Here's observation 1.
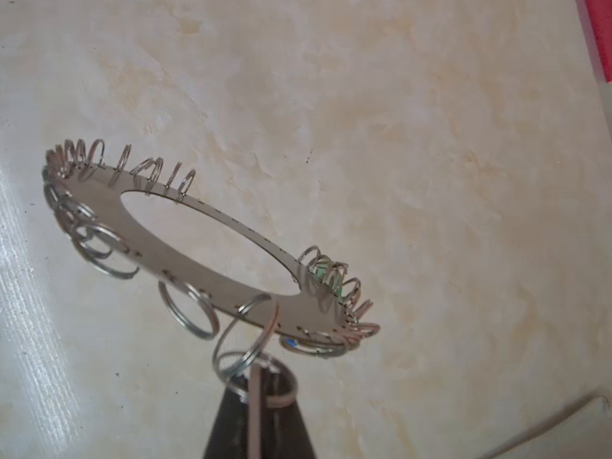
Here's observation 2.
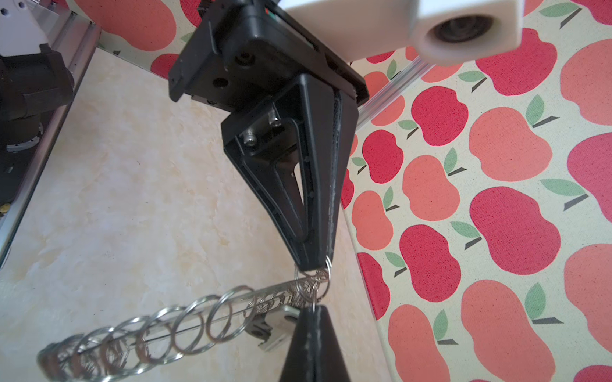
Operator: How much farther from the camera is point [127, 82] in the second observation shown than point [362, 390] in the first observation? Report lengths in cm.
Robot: 8.6 cm
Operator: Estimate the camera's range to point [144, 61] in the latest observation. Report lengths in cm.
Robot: 61.8 cm
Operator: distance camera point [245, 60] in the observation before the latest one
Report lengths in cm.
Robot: 35.8 cm
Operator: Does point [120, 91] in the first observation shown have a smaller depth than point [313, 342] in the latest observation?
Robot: No
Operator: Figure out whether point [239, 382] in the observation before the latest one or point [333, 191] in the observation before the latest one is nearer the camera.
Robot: Point [239, 382] in the observation before the latest one
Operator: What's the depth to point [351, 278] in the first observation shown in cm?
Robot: 41.7 cm
